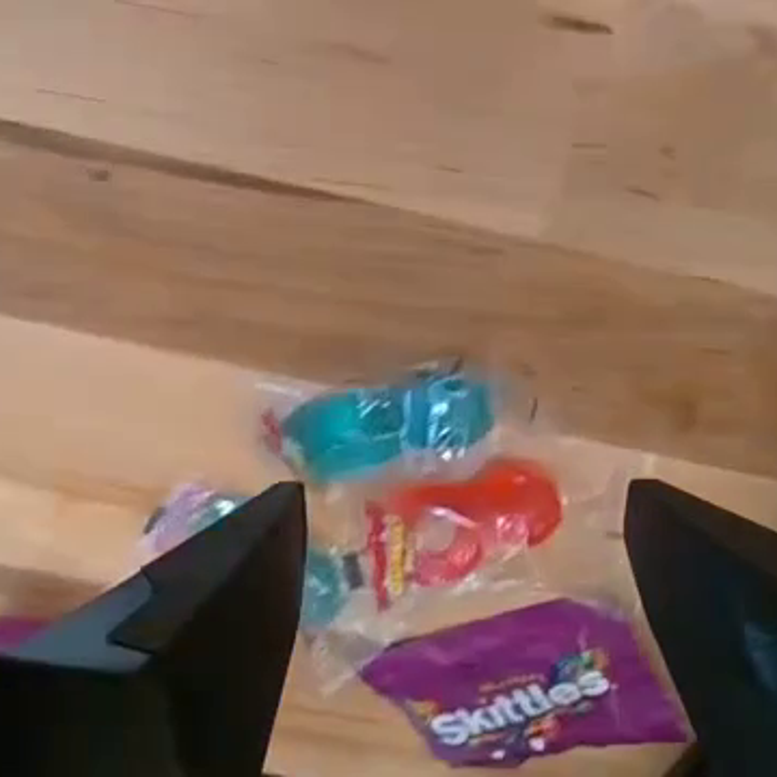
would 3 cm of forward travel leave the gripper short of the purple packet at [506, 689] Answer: yes
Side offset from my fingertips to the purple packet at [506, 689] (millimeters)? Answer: 17 to the right
